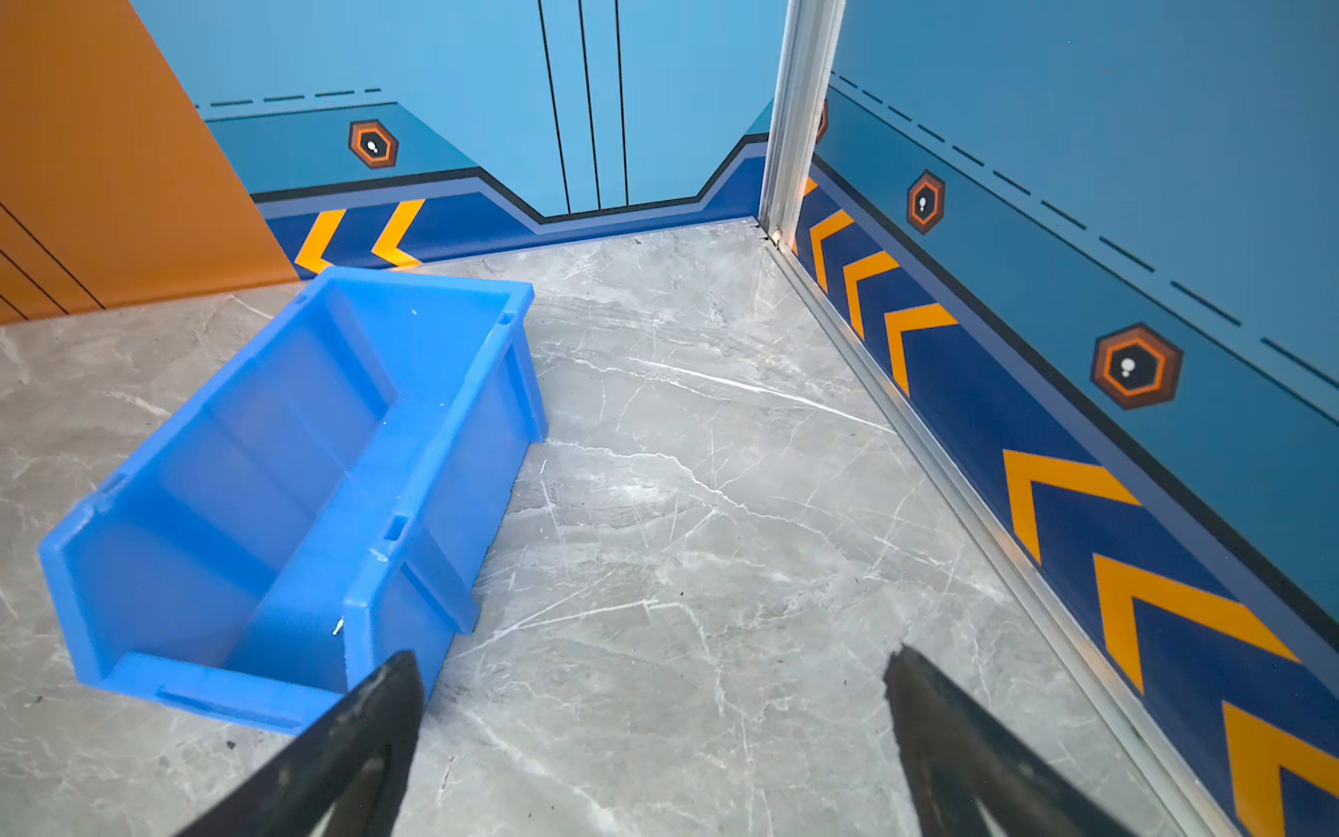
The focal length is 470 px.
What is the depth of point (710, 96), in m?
0.530
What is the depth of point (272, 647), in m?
0.275
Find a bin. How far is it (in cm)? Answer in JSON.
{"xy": [276, 547], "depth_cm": 29.7}
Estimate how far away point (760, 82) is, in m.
0.532
